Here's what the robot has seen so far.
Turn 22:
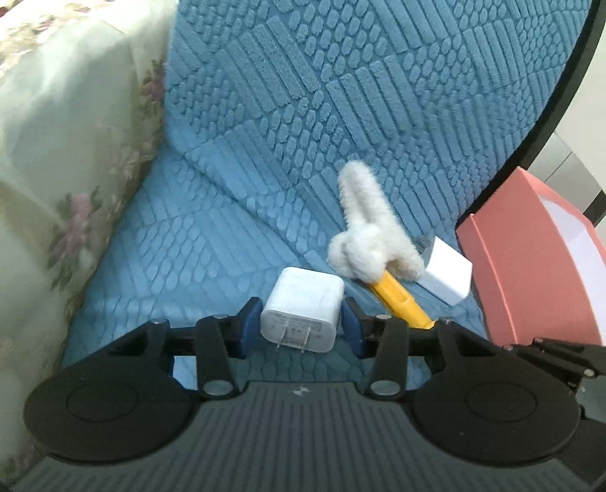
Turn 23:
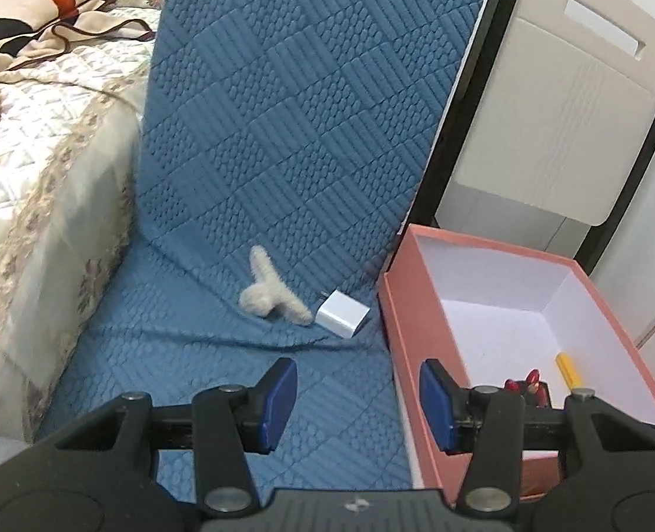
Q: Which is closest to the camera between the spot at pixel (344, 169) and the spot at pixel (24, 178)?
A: The spot at pixel (24, 178)
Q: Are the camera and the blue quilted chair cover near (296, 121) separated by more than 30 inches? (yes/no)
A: No
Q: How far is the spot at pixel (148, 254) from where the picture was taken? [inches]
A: 23.1 inches
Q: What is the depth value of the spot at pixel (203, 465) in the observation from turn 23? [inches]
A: 2.8 inches
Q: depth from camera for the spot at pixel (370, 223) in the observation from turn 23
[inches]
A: 23.9 inches
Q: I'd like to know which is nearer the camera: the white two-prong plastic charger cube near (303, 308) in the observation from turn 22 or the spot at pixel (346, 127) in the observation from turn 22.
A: The white two-prong plastic charger cube near (303, 308) in the observation from turn 22
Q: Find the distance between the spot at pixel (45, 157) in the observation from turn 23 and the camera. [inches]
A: 16.2 inches
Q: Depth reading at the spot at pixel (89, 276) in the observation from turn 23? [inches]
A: 18.4 inches
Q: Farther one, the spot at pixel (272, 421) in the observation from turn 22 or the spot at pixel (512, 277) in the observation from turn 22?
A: The spot at pixel (512, 277) in the observation from turn 22
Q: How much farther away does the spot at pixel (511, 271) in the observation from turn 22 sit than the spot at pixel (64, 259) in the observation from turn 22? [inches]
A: 4.1 inches
